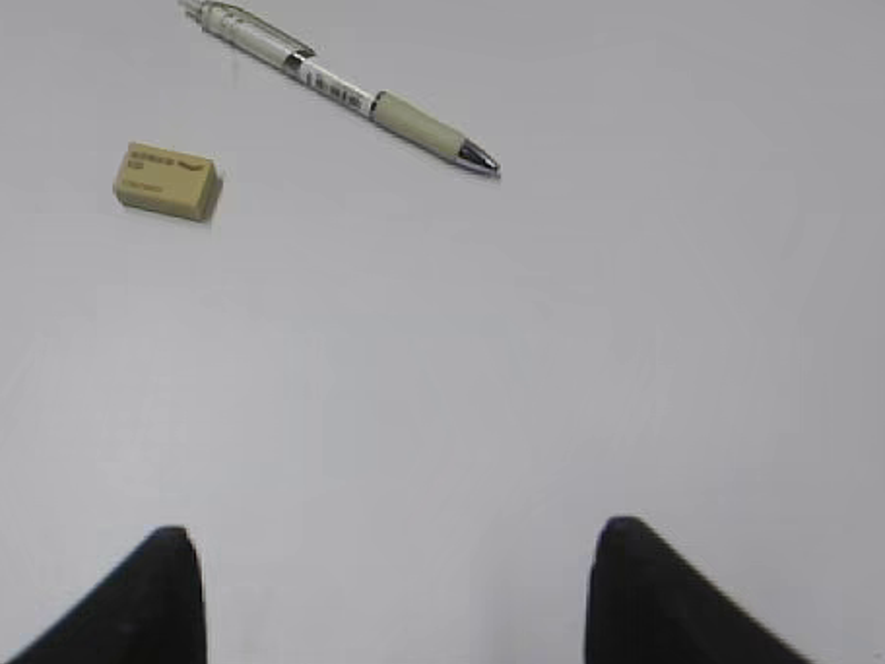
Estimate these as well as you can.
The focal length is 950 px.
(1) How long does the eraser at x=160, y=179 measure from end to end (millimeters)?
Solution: 35 mm
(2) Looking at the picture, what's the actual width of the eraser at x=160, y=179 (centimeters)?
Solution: 2.3 cm
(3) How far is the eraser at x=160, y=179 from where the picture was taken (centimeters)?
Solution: 34.9 cm
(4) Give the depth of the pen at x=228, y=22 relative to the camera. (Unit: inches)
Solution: 14.9 in
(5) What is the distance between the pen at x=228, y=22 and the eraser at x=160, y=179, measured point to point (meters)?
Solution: 0.077 m
